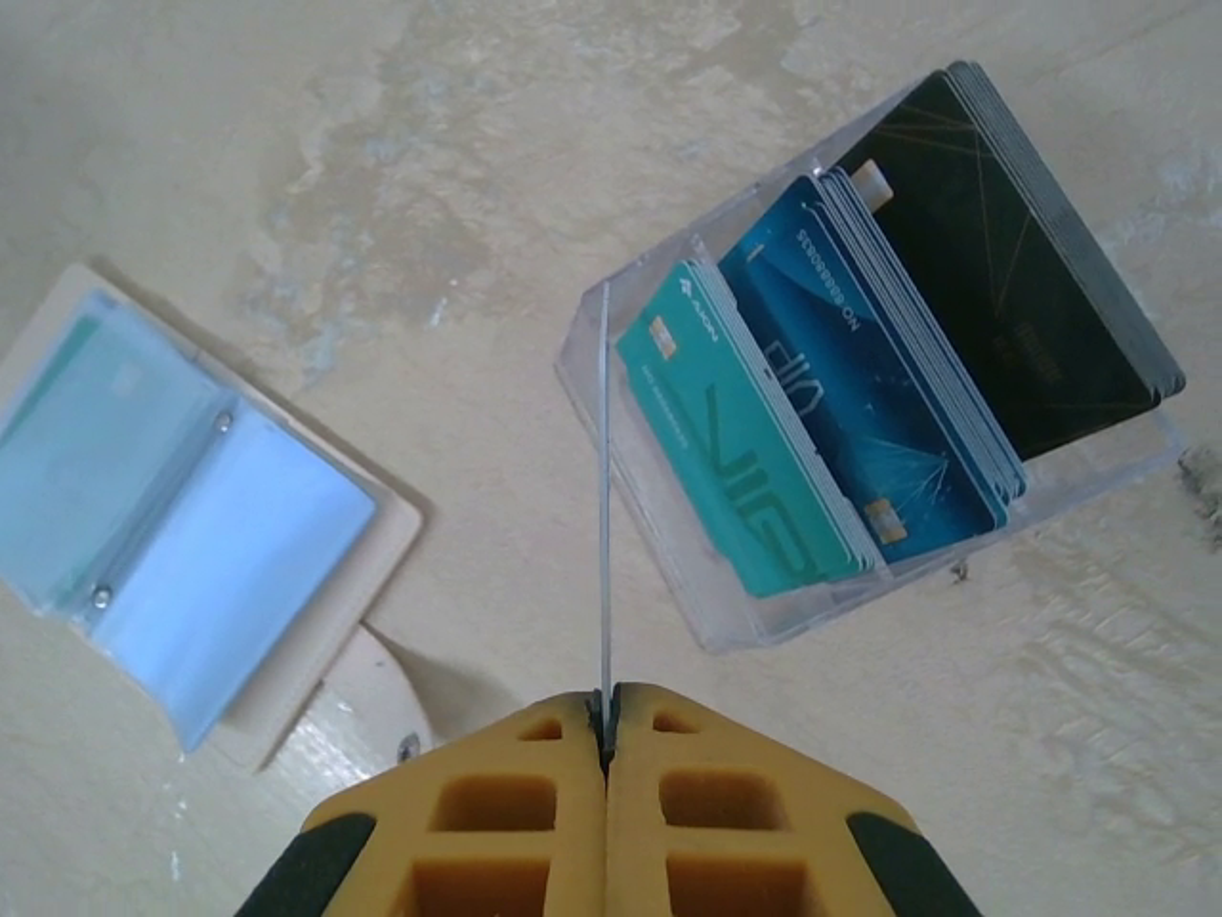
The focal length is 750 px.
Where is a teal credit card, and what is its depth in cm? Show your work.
Pixel: (770, 507)
Endpoints: (654, 299), (814, 582)
Size in pixels = √((814 − 654)² + (582 − 299)²) = 325 px
Physical size ≈ 8.4 cm
Depth = focal length × physical size ÷ size in pixels = 750 × 8.4 ÷ 325 = 19.4 cm
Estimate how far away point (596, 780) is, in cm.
6.9
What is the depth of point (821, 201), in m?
0.17
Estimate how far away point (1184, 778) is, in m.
0.21
